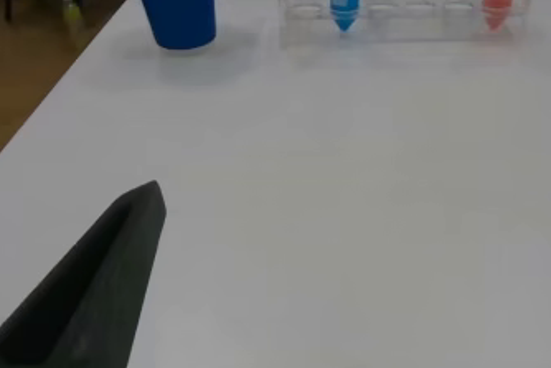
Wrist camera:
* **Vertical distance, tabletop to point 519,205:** 0.000 metres
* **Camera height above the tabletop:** 0.223 metres
